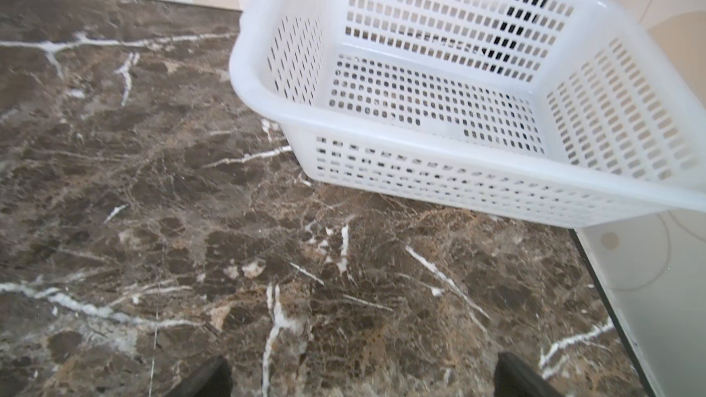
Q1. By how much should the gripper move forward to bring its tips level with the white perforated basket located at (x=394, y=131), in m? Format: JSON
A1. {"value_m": 0.086}

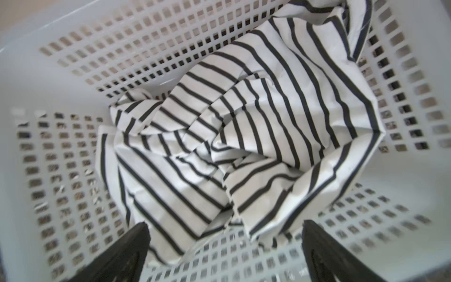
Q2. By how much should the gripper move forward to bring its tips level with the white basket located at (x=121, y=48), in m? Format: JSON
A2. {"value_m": 0.122}

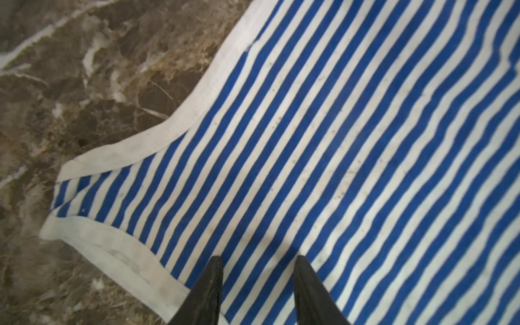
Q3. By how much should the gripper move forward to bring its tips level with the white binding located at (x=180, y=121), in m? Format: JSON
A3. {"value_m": 0.043}

